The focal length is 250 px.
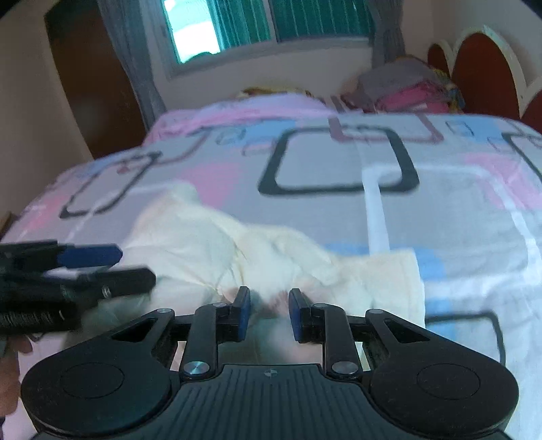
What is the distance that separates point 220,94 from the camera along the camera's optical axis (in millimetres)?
1676

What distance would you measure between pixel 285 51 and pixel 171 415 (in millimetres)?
1953

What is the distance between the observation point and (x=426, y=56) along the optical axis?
1.234 m

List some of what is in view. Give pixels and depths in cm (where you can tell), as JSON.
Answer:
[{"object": "red headboard", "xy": [481, 67]}, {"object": "brown door", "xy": [95, 84], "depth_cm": 148.2}, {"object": "window", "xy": [271, 26]}, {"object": "bedcover", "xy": [441, 210], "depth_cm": 29.2}]

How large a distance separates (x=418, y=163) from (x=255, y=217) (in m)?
0.299

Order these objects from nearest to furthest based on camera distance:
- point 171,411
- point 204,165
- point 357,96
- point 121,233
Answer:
point 171,411 → point 121,233 → point 204,165 → point 357,96

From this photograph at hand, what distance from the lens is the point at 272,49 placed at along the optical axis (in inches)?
57.37

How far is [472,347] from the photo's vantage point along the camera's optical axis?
0.169 metres

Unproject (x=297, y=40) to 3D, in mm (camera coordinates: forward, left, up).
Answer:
(1405, -161, 1374)

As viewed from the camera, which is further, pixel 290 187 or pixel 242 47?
pixel 242 47

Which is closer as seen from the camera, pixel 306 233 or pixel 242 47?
pixel 306 233

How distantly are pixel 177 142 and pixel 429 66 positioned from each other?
4.969ft

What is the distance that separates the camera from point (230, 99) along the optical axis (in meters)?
1.687

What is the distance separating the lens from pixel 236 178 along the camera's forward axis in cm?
43.5

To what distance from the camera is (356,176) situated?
38.0 cm

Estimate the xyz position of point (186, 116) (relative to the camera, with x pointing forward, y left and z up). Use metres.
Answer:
(1.132, 0.449, 0.594)

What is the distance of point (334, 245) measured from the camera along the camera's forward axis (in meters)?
0.285

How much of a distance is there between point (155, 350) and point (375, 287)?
148mm
